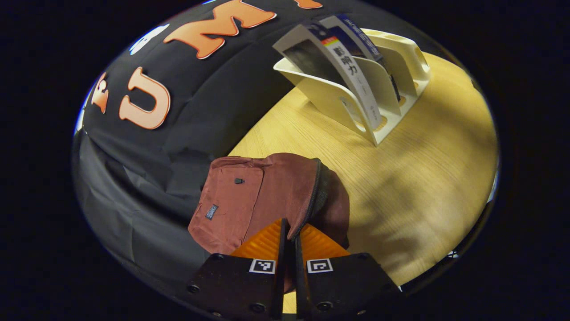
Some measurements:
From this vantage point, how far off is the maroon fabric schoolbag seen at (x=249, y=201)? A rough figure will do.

~27 centimeters

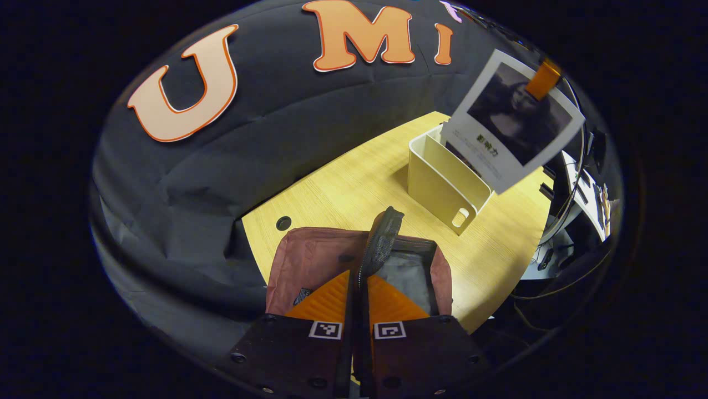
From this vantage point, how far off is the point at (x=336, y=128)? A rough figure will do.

~53 centimeters

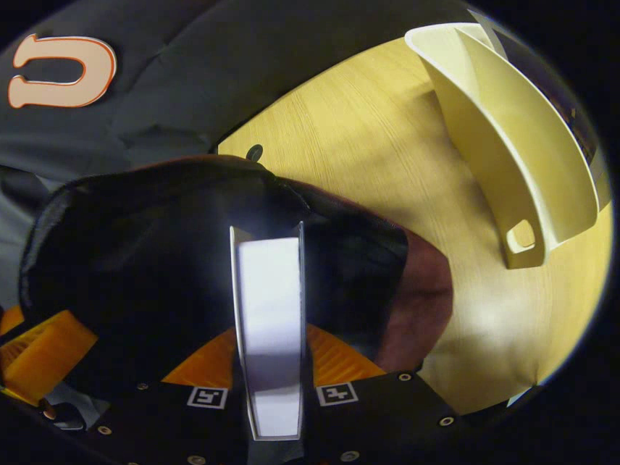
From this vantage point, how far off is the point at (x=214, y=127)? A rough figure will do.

~51 centimeters

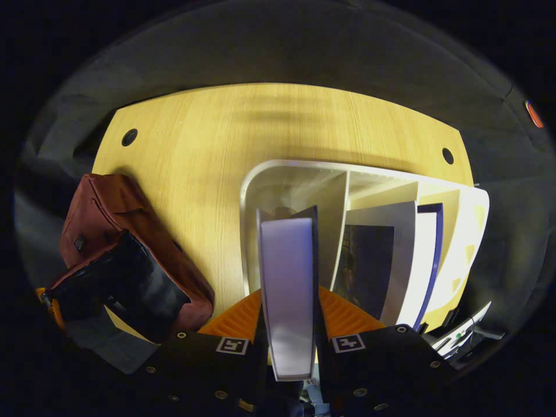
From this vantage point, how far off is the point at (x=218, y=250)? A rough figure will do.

~32 centimeters

